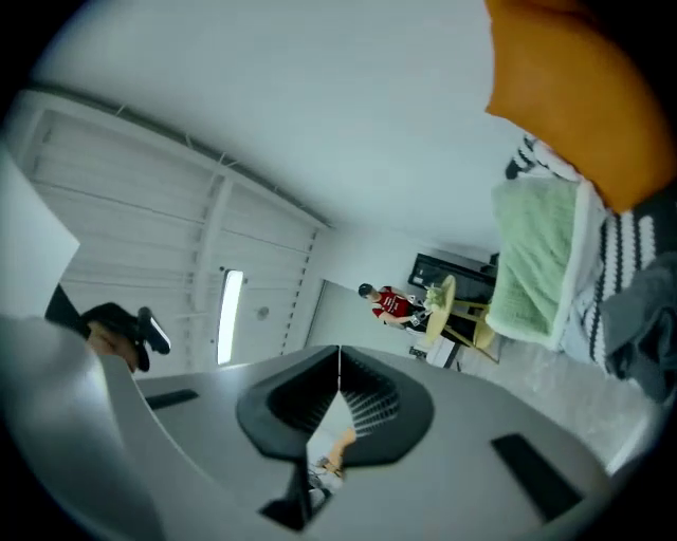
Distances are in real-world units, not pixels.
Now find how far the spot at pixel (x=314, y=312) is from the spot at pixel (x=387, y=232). 6.0 feet or so.
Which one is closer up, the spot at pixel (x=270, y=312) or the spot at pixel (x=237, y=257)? That would be the spot at pixel (x=237, y=257).
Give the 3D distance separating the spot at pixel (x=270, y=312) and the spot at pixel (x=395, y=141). It's about 7.9 feet.
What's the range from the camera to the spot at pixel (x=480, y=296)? The depth is 4.0 feet.
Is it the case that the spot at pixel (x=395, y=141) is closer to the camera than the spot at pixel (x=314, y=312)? Yep
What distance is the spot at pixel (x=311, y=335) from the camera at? Close to 9.1 feet.
